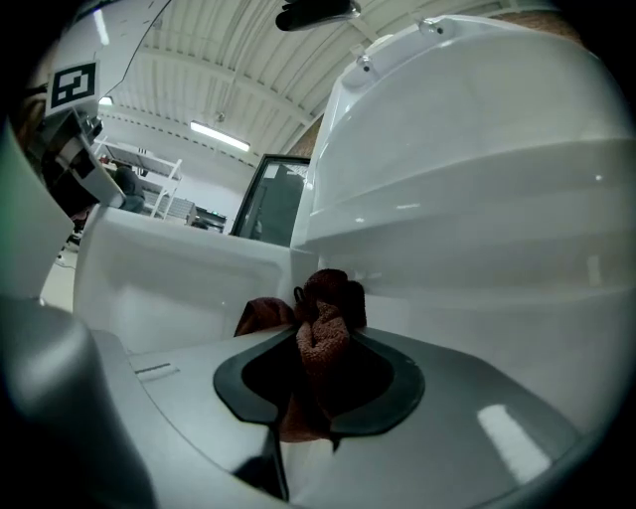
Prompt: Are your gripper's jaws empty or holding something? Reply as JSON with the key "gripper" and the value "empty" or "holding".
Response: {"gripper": "holding"}

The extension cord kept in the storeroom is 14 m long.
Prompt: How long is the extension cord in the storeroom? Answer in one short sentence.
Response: The extension cord is 14 m long.

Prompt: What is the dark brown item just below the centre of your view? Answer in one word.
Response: Cloth

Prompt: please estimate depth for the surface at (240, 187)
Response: 339 cm

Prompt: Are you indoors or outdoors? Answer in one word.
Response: Indoors

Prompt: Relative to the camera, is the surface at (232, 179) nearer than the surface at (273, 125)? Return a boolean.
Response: false

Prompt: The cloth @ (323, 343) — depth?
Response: 8 cm

